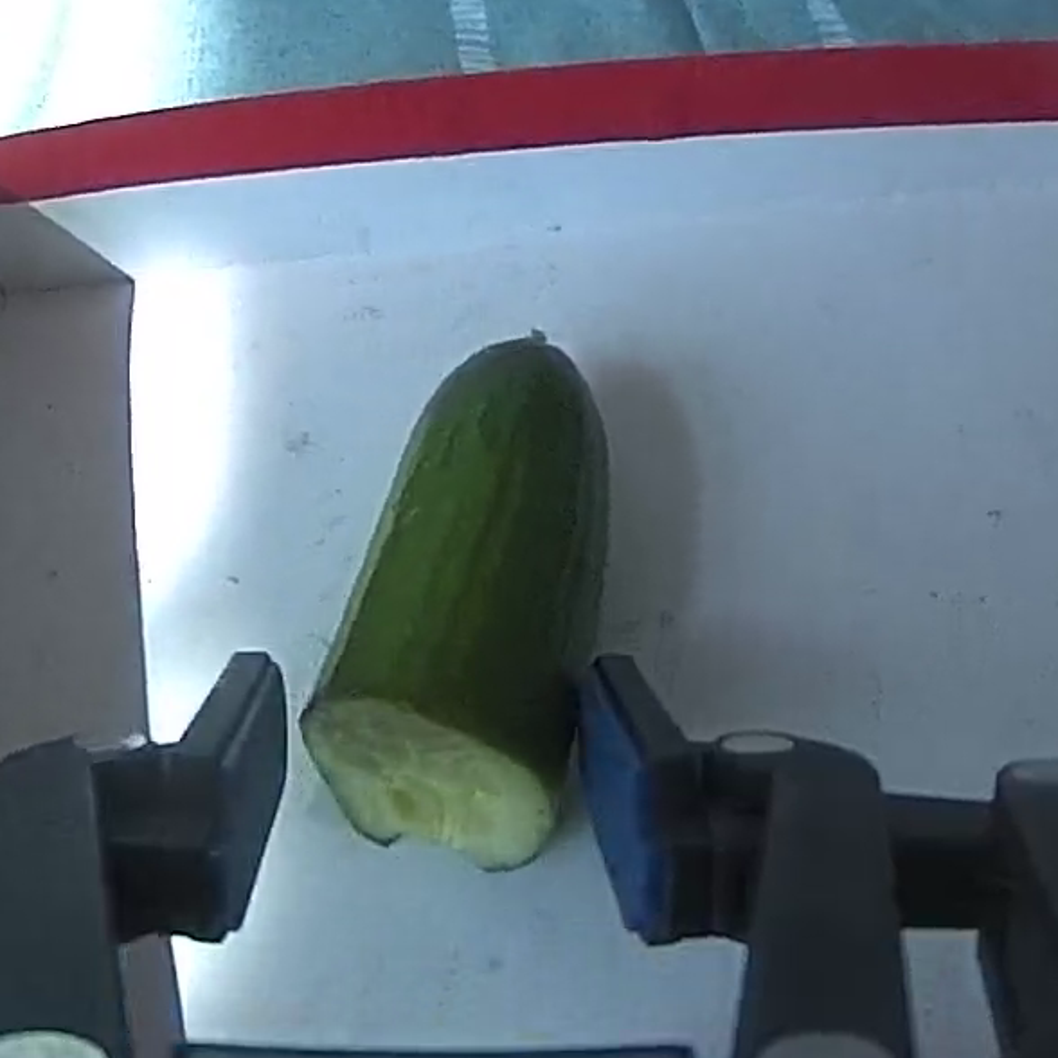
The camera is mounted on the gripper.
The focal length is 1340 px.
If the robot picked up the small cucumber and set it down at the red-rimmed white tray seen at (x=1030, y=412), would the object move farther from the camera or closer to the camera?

farther

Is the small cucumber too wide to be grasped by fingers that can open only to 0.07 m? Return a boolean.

false

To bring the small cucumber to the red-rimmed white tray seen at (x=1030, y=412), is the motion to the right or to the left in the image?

right

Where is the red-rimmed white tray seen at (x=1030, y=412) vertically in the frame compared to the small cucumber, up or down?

up

